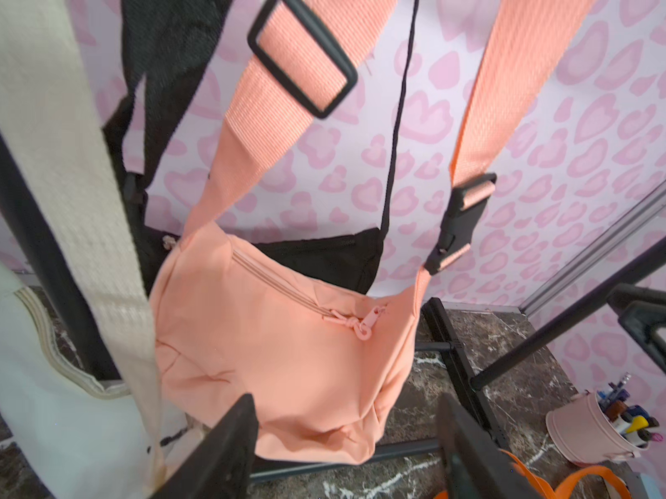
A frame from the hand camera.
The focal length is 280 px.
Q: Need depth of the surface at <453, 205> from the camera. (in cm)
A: 16.5 centimetres
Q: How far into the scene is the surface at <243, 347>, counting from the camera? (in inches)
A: 10.0 inches
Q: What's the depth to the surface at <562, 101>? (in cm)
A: 41.7 centimetres
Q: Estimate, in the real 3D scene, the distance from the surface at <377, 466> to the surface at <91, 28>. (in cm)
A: 61.1 centimetres
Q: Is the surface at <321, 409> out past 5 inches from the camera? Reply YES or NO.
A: YES
